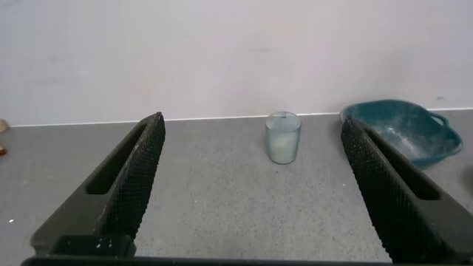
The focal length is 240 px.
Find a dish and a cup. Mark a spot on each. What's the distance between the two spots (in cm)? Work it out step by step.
Dish: at (403, 131), depth ≈ 60.7 cm
Cup: at (283, 137), depth ≈ 53.6 cm
Gap in the image plane ≈ 32.4 cm
Depth gap = 60.7 − 53.6 = 7.1 cm
Distance = √(gap in the image plane² + depth gap²) = √(32.4² + 7.1²) = 33.2 cm
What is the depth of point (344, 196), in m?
0.506
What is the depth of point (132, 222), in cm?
8.4
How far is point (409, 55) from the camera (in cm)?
61.2
